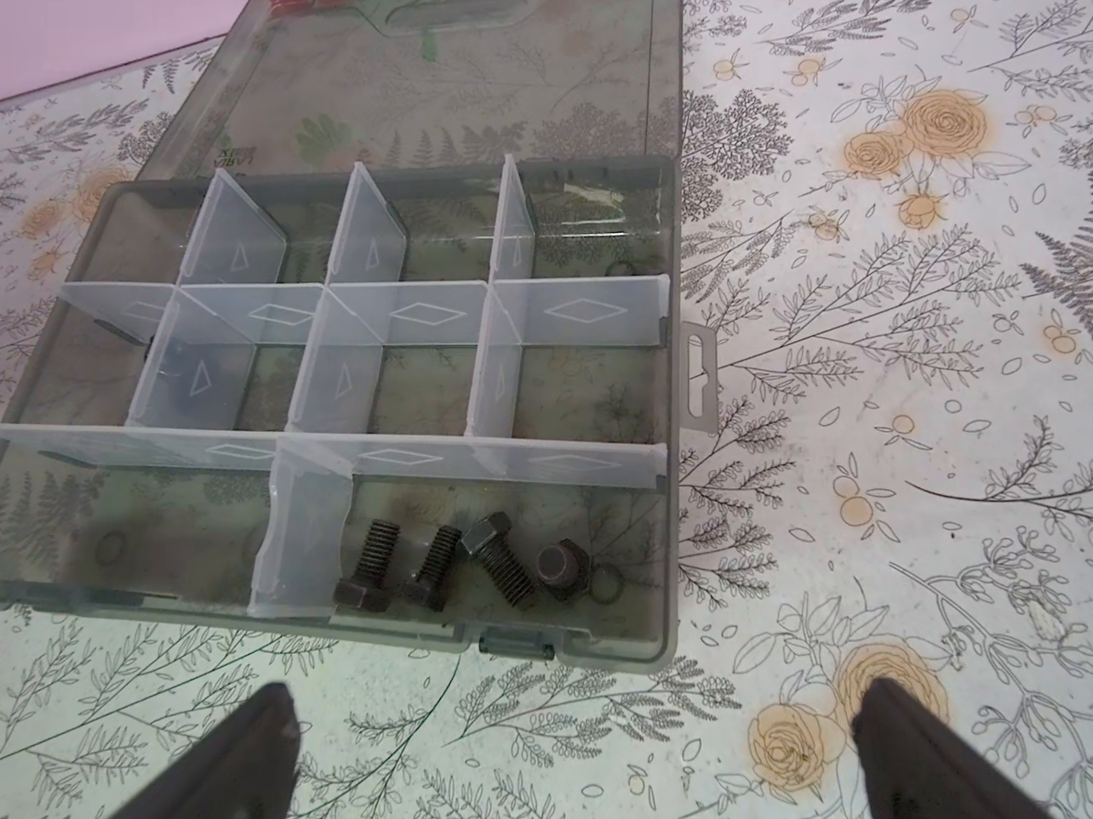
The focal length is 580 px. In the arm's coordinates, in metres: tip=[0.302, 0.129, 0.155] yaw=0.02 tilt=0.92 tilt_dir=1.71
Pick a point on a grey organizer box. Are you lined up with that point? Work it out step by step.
Grey organizer box: at (352, 333)
Going straight down, the gripper lands at: (633, 696)
Offset right in the image ≈ -0.118 m
Offset up in the image ≈ 0.141 m
Image right, in the arm's axes = (cos(yaw), sin(yaw)) = (cos(0.02), sin(0.02)) = (1.000, 0.020)
Image up, in the arm's axes = (-sin(yaw), cos(yaw)) = (-0.020, 1.000)
Move = offset right × image right + offset up × image up = -0.118 × (1.000, 0.020) + 0.141 × (-0.020, 1.000) = (-0.121, 0.139) m
Goal = tip + move = (0.302, 0.129) + (-0.121, 0.139) = (0.181, 0.268) m
Distance to move = √((-0.121)² + 0.139²) = 0.184 m
Lined up (within 0.02 m)? 0.184 ≥ 0.02, so no
